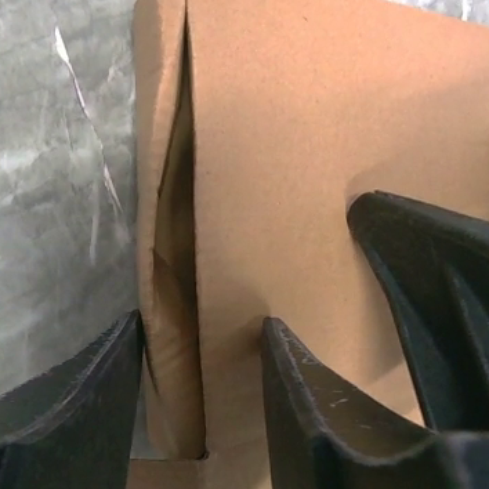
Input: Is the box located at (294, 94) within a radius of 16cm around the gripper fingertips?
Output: yes
